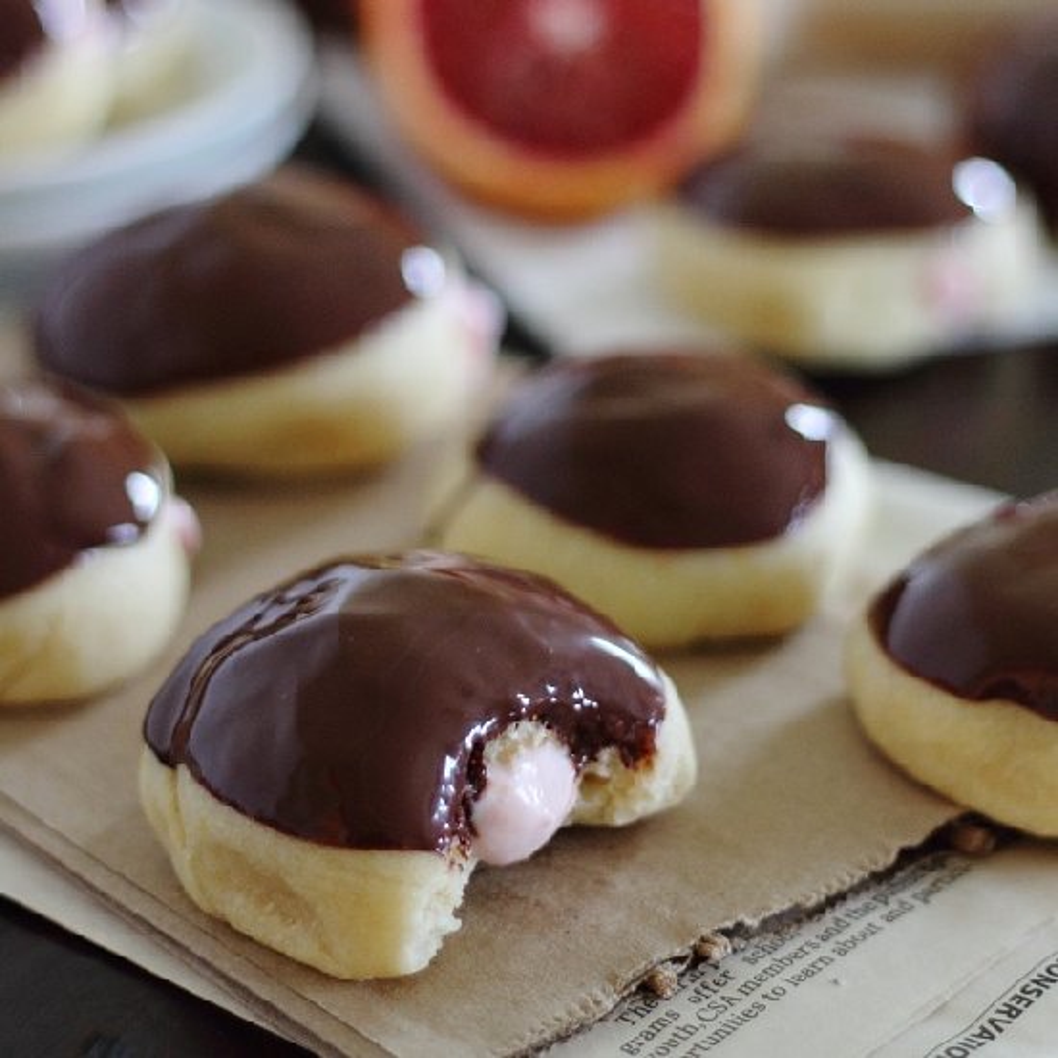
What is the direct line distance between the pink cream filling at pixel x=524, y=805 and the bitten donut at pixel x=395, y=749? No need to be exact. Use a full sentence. As the crow flies, the pink cream filling at pixel x=524, y=805 to the bitten donut at pixel x=395, y=749 is 21 mm.
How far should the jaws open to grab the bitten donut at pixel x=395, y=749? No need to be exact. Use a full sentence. The real-world width of the bitten donut at pixel x=395, y=749 is close to 71 mm.
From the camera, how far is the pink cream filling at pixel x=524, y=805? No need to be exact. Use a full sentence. The camera sees the pink cream filling at pixel x=524, y=805 at a depth of 371 mm.
